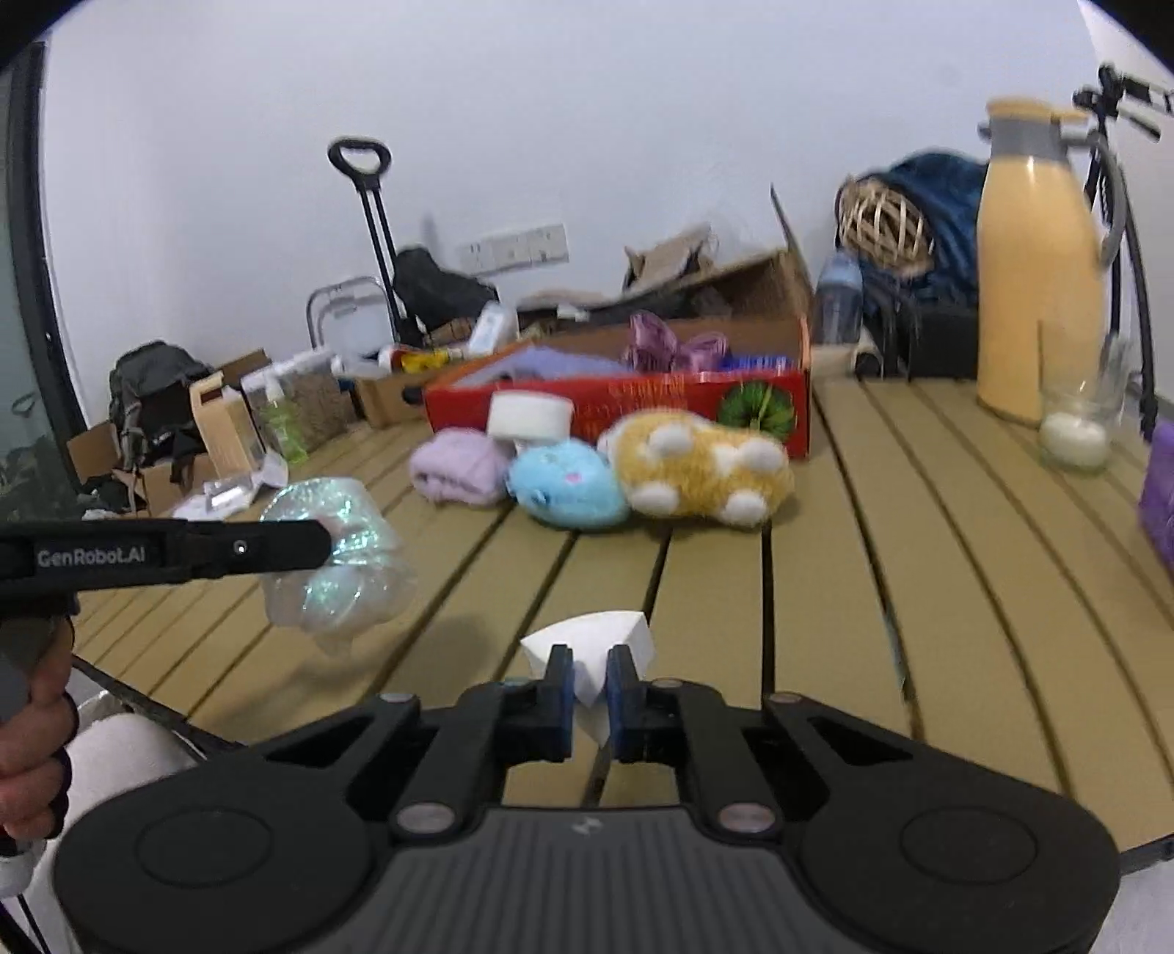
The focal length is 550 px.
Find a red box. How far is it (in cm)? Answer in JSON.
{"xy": [601, 398], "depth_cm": 40.3}
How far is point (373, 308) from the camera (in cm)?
123.6
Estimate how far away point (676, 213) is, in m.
0.97
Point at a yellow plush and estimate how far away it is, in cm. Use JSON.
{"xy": [674, 461], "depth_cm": 29.2}
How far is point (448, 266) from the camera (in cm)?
114.5
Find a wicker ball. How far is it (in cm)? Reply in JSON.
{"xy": [882, 227], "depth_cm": 74.5}
